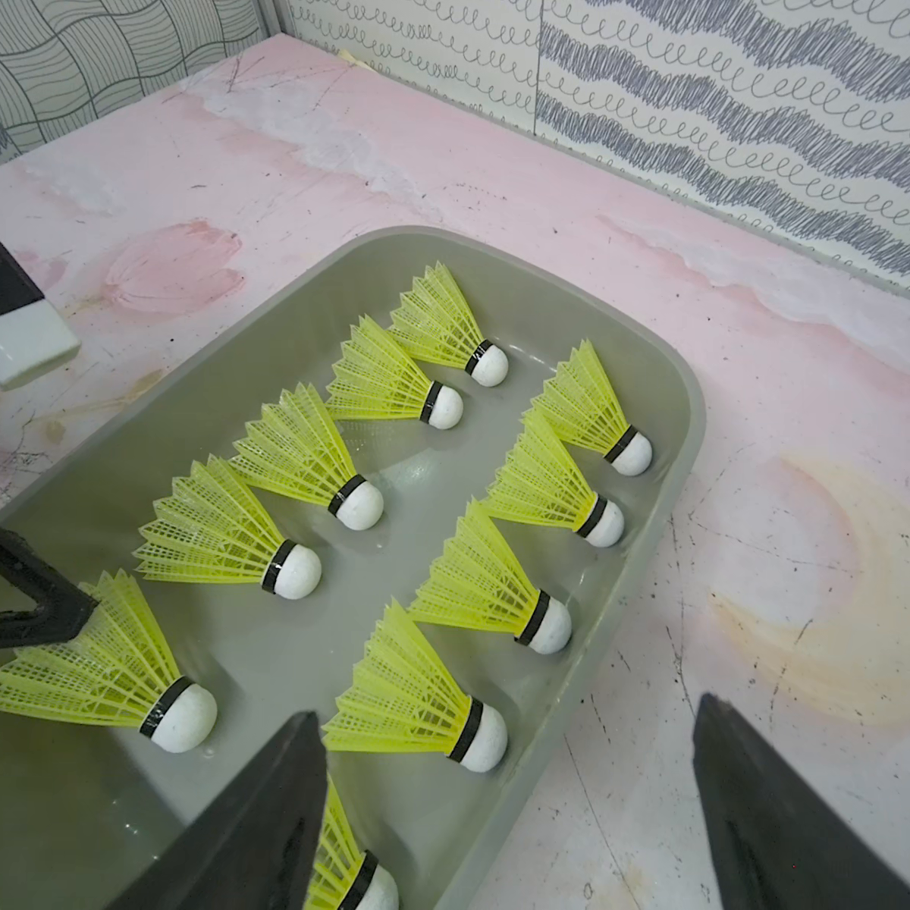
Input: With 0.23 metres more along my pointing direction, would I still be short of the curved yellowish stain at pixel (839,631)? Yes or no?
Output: no
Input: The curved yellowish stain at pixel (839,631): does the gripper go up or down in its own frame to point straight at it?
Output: down
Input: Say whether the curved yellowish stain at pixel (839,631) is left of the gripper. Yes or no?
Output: no
